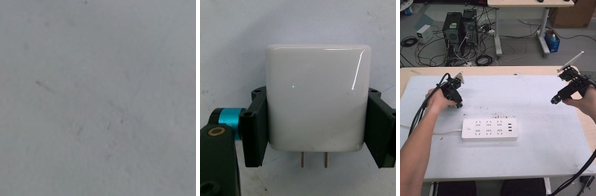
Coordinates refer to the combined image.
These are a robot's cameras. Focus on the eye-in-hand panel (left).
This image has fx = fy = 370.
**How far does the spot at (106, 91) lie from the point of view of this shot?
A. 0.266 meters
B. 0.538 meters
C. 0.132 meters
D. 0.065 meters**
A

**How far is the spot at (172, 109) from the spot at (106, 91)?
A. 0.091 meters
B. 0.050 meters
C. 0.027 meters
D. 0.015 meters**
B

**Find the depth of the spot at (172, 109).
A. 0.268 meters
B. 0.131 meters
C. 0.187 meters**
A

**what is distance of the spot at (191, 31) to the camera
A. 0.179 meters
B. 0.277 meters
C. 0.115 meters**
B

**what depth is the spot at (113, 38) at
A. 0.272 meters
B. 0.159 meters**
A

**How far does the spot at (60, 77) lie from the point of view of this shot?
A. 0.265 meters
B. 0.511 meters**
A

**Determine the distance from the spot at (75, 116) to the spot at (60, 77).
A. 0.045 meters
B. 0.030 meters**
B

